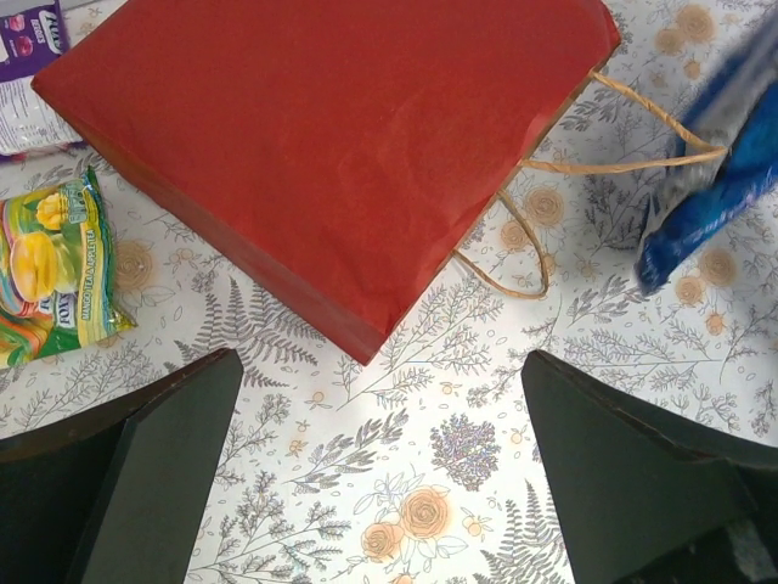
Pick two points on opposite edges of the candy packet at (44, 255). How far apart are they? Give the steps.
Physical size ≈ 12.4 cm
Edge pixels: (29, 193), (68, 351)
Size in the image = √((68 − 29)² + (351 − 193)²) = 163 px
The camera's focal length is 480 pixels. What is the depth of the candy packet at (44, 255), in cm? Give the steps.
Depth = focal length × physical size / size in the image = 480 × 12.4 / 163 = 36.5 cm
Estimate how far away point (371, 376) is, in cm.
39.4
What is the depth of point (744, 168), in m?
0.264
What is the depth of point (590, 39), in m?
0.259
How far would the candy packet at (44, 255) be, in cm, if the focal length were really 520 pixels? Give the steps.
Depth = focal length × physical size / size in the image = 520 × 12.4 / 163 = 39.6 cm
